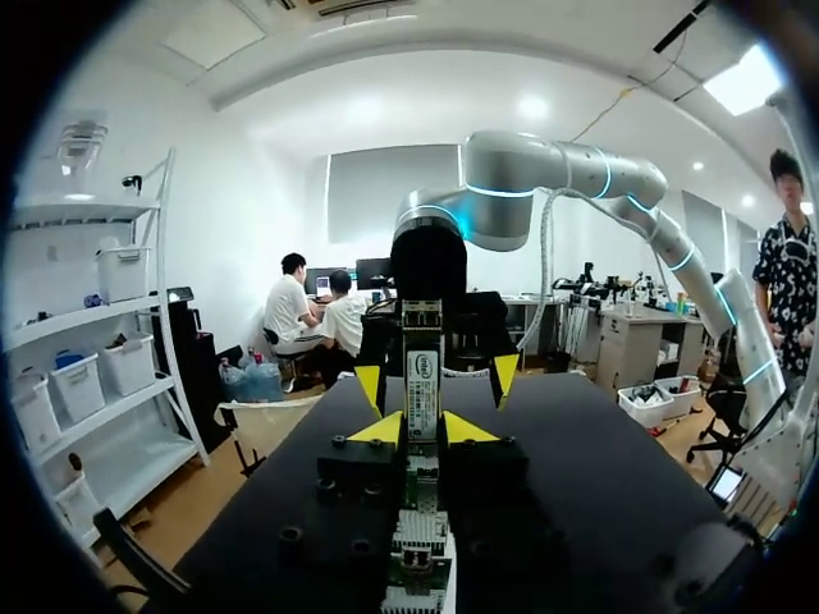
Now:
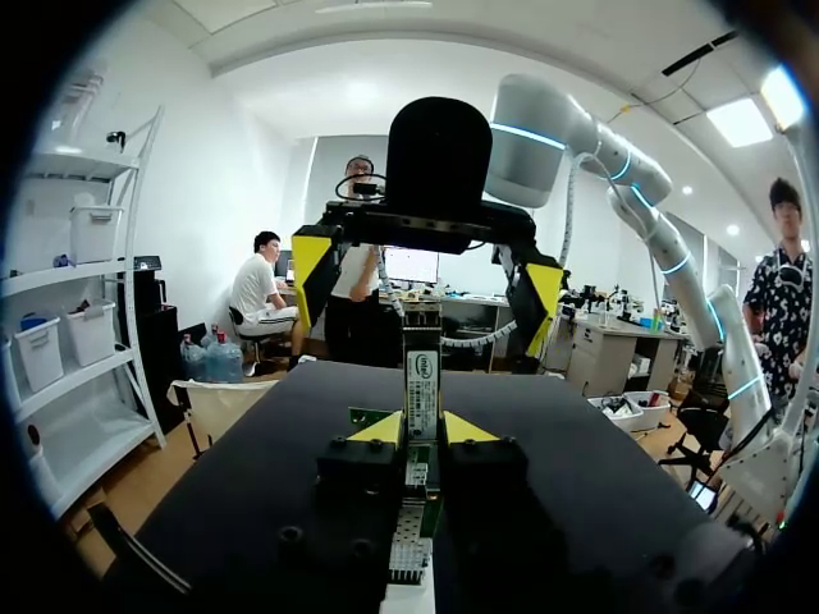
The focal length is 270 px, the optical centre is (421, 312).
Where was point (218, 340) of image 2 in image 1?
[255, 361]
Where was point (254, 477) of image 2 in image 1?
[306, 480]
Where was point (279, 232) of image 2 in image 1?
[304, 253]
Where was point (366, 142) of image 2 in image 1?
[379, 155]
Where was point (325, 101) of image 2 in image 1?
[333, 121]
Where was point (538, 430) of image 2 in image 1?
[554, 426]
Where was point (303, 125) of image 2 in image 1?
[315, 146]
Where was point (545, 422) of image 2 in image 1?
[562, 418]
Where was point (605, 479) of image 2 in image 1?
[614, 468]
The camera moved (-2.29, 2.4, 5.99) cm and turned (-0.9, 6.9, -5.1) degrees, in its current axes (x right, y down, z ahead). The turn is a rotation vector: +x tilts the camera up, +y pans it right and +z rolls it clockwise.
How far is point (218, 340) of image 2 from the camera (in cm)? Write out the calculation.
Match in image 1: (255, 361)
Lens distortion: too large to triangulate
Depth by eye ≈ 149.6 cm
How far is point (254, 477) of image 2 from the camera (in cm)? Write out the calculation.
Match in image 1: (306, 480)
Lens distortion: too large to triangulate
Depth by eye ≈ 23.4 cm
